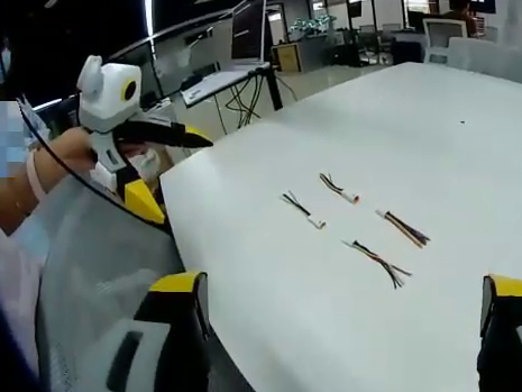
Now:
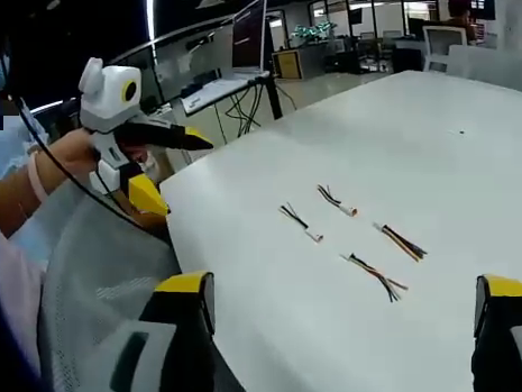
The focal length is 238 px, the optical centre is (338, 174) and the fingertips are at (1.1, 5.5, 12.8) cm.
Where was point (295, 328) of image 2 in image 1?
[296, 318]
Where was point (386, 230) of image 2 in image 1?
[389, 216]
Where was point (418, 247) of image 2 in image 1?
[421, 234]
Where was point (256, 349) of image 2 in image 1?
[256, 342]
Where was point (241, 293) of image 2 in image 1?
[240, 286]
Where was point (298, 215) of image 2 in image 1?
[299, 202]
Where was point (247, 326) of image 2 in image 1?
[244, 321]
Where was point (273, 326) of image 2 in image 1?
[273, 317]
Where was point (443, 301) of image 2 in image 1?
[448, 288]
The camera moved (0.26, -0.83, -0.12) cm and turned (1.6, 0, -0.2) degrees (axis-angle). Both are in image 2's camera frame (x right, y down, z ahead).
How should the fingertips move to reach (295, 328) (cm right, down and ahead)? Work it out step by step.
Same point in image 1: (296, 318)
Lens distortion: too large to triangulate
Estimated depth ≈ 20.1 cm
Right of the camera ≈ -4.4 cm
Down from the camera ≈ 15.6 cm
Offset = (right, down, depth) − fingertips = (-4.4, 15.6, 20.1) − (1.1, 5.5, 12.8) = (-5.5, 10.1, 7.3) cm
Between the fingers? no
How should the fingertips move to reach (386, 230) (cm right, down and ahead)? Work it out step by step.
Same point in image 1: (389, 216)
Lens distortion: small
With the camera's turn undone = (389, 216) rotated by (-1.6, 0, 0.2) degrees = (389, 223)
Shift in y = 223 − 230 = -7 px, too small to triangulate
Estimated depth ≈ 29.6 cm
Right of the camera ≈ 6.1 cm
Down from the camera ≈ 7.2 cm
Offset = (right, down, depth) − fingertips = (6.1, 7.2, 29.6) − (1.1, 5.5, 12.8) = (5.0, 1.7, 16.8) cm
Between the fingers? no
